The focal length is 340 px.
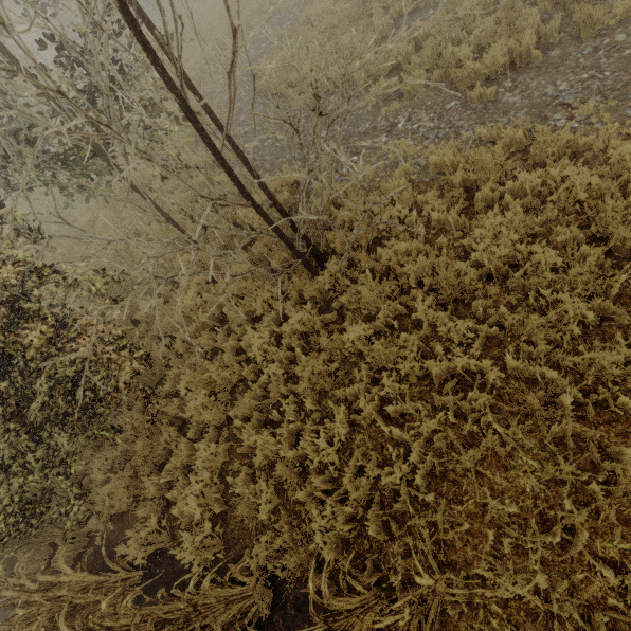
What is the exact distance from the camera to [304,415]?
518 cm

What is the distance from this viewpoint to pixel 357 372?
4854 millimetres

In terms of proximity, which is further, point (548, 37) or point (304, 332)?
point (548, 37)

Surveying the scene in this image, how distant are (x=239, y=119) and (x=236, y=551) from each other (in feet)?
39.0

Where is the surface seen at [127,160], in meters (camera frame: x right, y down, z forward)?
(-3.56, -2.94, 6.41)

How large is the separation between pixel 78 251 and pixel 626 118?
13.3 m

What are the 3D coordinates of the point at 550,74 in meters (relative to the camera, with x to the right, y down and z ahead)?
(4.38, -4.50, 6.27)

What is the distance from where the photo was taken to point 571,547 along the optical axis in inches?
130

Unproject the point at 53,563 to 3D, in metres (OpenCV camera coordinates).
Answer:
(-4.28, 4.05, 5.58)

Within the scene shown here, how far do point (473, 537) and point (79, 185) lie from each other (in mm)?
9338

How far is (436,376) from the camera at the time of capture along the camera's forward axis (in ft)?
14.5

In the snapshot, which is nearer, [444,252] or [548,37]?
[444,252]

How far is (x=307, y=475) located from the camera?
4643mm

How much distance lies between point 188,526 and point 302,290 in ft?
13.4

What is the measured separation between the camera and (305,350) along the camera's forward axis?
573 cm

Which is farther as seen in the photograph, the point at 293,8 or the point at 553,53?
the point at 293,8

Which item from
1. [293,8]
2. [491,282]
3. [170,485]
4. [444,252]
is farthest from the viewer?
[293,8]

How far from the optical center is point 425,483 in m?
3.99

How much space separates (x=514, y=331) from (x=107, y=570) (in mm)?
7081

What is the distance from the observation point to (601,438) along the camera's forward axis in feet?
11.7

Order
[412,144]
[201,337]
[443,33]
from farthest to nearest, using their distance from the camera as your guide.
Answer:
[443,33] > [412,144] > [201,337]

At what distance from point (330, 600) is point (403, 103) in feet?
29.2

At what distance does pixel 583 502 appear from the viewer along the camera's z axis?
341 centimetres
